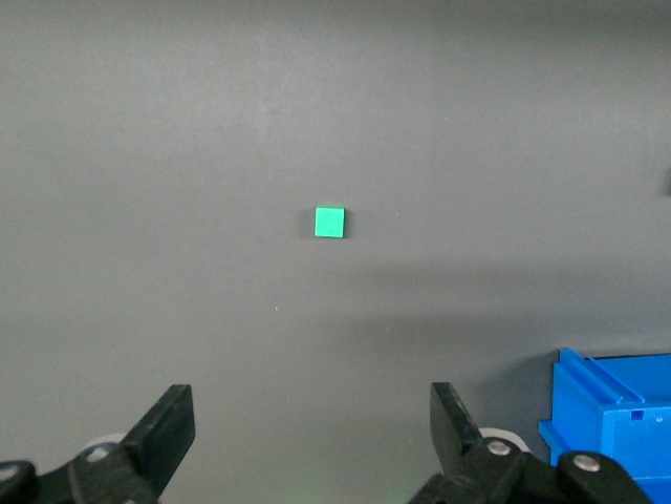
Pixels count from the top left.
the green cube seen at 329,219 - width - 4 centimeters
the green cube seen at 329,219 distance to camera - 52 centimeters
